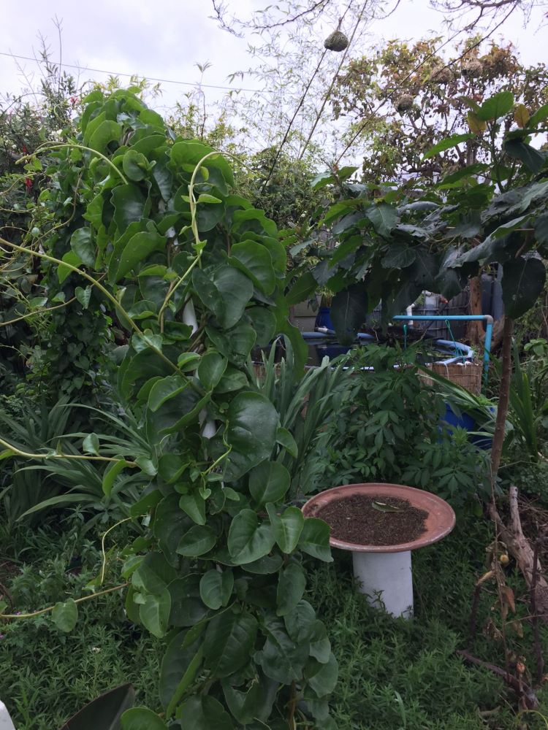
| Distance (the wicker basket located at (457, 374), the vine stem located at (194, 234)) | 2.88 m |
| camera depth of the vine stem located at (194, 234) | 1.55 m |
